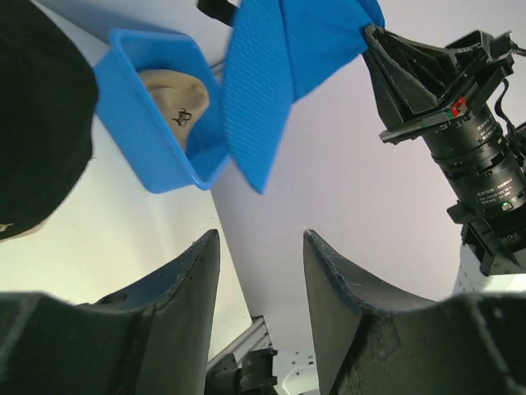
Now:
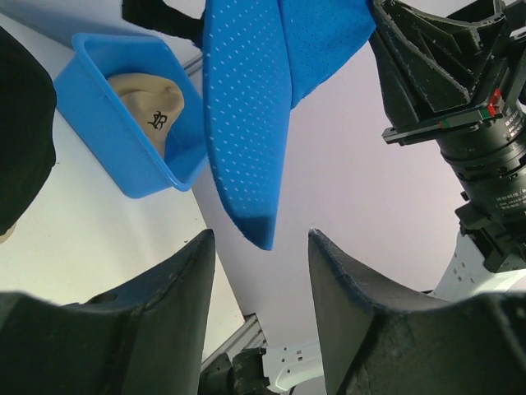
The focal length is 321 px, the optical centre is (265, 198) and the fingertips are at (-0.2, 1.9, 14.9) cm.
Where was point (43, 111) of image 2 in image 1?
[86, 106]
